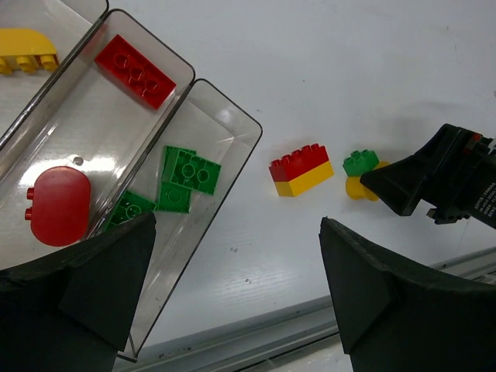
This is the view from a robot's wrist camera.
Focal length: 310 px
Input: The distance from the gripper fingertips to the yellow lego at (x=26, y=50) is what (centimeters)?
Output: around 21.2 centimeters
Input: What is the remaining forward travel for the fingers to reach the small yellow plastic brick at (x=357, y=191) (centimeters)?
Output: around 17.4 centimeters
Input: how much do we shift the wrist sideways to center the fingers on the small yellow plastic brick at (x=357, y=191)
Use centimeters.
Output: 15.1 centimeters to the right
